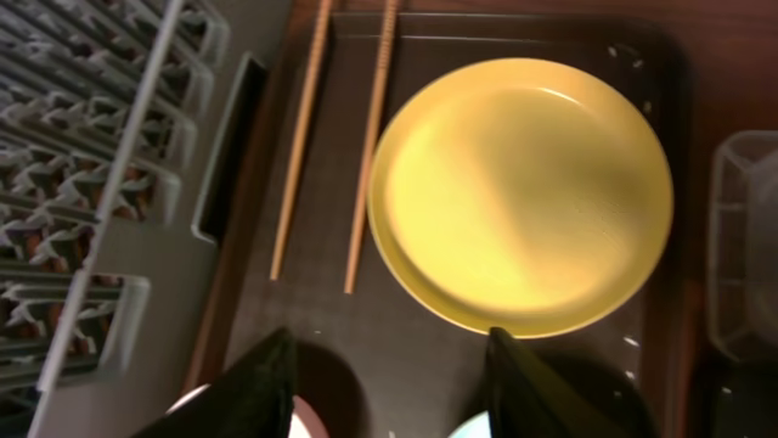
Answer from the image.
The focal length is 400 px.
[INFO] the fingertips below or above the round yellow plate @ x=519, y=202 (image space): Below
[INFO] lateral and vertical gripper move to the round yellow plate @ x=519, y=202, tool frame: Right by 89 mm, then down by 30 mm
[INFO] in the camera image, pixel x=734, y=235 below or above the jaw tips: Above
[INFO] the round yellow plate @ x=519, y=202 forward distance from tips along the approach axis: 174 mm
